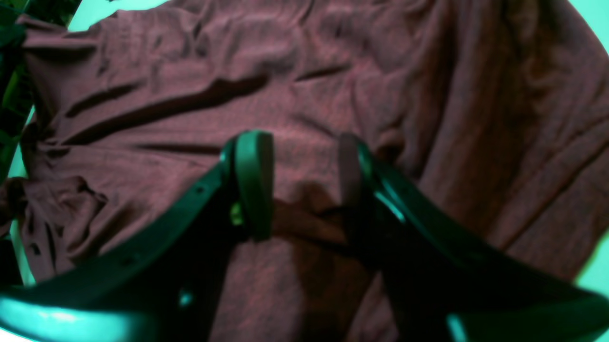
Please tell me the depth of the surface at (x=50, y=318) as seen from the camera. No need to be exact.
4 cm
